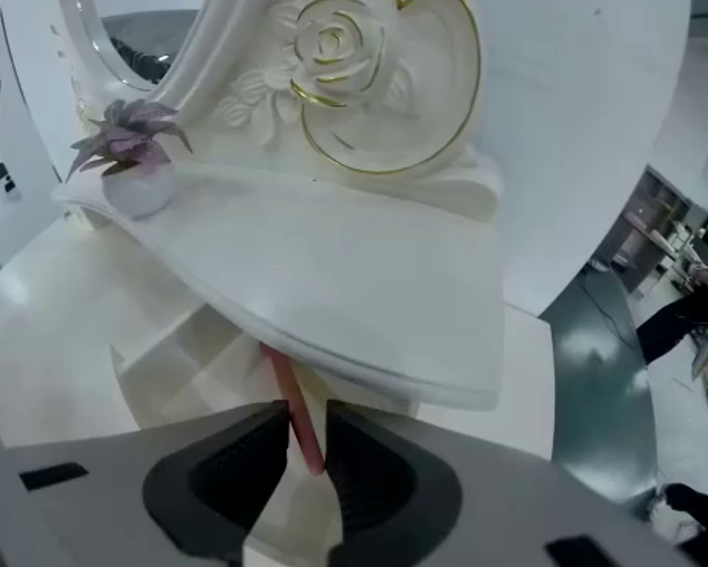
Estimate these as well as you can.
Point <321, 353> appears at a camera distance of 8.9 centimeters.
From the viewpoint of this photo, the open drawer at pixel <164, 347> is 10.9 centimeters away.
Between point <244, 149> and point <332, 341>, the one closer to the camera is point <332, 341>.
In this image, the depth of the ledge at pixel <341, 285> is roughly 11.3 centimeters.
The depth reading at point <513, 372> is 19.4 centimeters.
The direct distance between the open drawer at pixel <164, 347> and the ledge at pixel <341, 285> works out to 11.3 centimeters.
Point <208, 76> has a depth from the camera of 12.9 centimeters.
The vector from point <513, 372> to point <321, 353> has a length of 20.0 centimeters.
